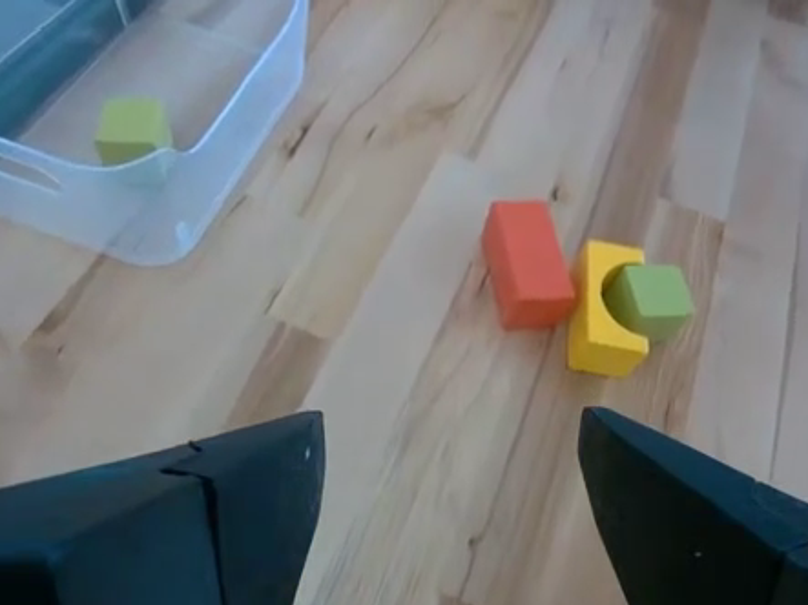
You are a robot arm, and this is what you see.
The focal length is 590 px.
Which side of the red block near (526, 261) needs a block so the green block near (652, 297) can't slide sideways into it, right or left, from the camera's view?
Answer: Right.
Suppose the green block near (652, 297) is pushed on its left side, camera view. Does it slide toward the red block near (526, 261)?
Answer: No.
Left or right: which direction should I push the yellow block near (602, 314) to close its gap with the photo's centre line?
Answer: Left.
